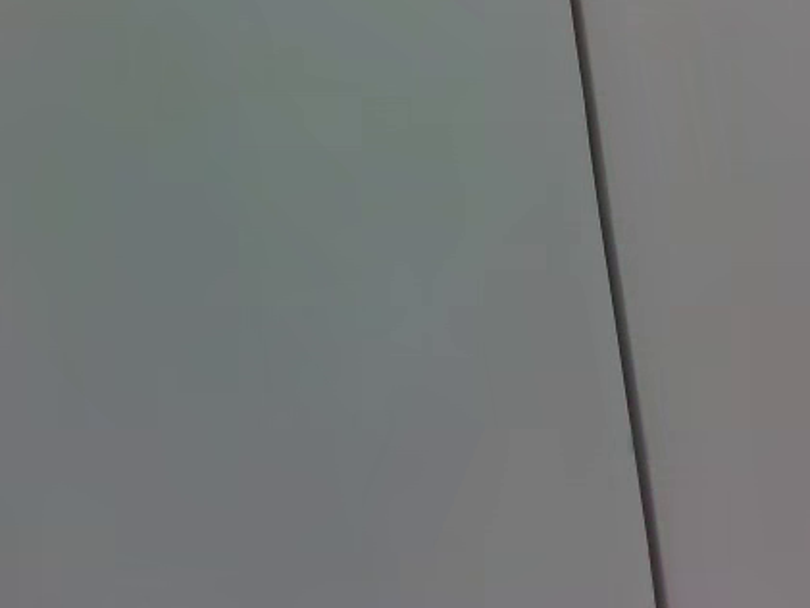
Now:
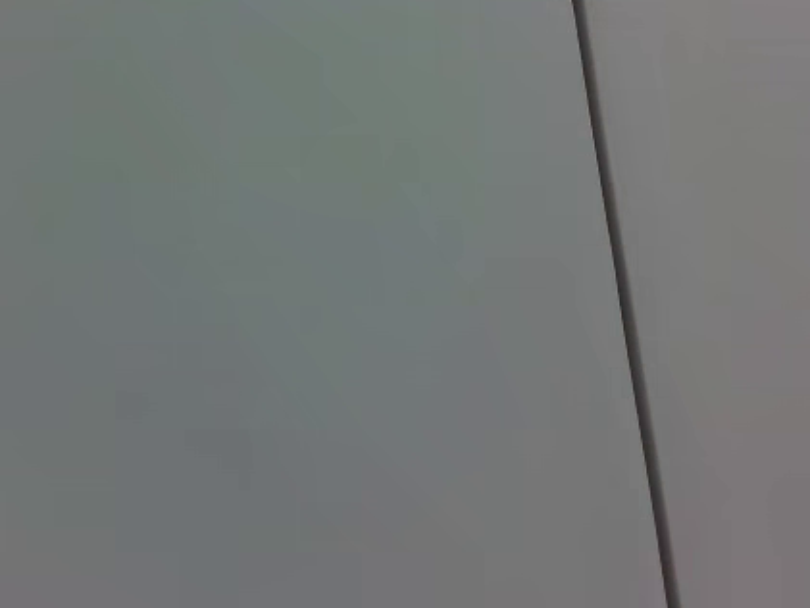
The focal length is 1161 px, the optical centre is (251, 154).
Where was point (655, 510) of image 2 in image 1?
[618, 324]
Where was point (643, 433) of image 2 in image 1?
[609, 254]
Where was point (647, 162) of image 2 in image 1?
[617, 2]
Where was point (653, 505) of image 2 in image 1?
[616, 318]
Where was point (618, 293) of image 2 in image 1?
[588, 126]
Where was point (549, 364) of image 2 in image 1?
[521, 191]
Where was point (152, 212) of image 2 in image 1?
[147, 51]
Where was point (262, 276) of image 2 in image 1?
[251, 110]
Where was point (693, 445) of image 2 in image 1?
[655, 264]
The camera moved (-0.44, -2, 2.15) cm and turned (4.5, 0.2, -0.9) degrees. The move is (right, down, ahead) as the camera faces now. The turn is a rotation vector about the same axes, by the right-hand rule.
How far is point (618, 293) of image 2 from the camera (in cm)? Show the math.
Same point in image 1: (588, 126)
Lens distortion: small
Corrected for the turn = (588, 126) rotated by (-4.5, -0.2, 0.9) degrees = (584, 223)
Shift in y = 223 - 293 = -70 px
Pixels from centre = 223 - 154 = 69 px
Depth = (focal length * move down - pixels from centre * move ahead) / shift = (1161 * (-2) - 69 * 2.15) / (-70) = (-2322 - 148.35) / (-70) = -2470.35 / (-70) = 35.3 cm
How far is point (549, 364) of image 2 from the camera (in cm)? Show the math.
Same point in image 1: (521, 191)
Lens distortion: small
Corrected for the turn = (521, 191) rotated by (-4.5, -0.2, 0.9) degrees = (517, 287)
Shift in y = 287 - 364 = -77 px
Pixels from centre = 287 - 154 = 133 px
Depth = (focal length * move down - pixels from centre * move ahead) / shift = (1161 * (-2) - 133 * 2.15) / (-77) = (-2322 - 285.95) / (-77) = -2607.95 / (-77) = 33.9 cm
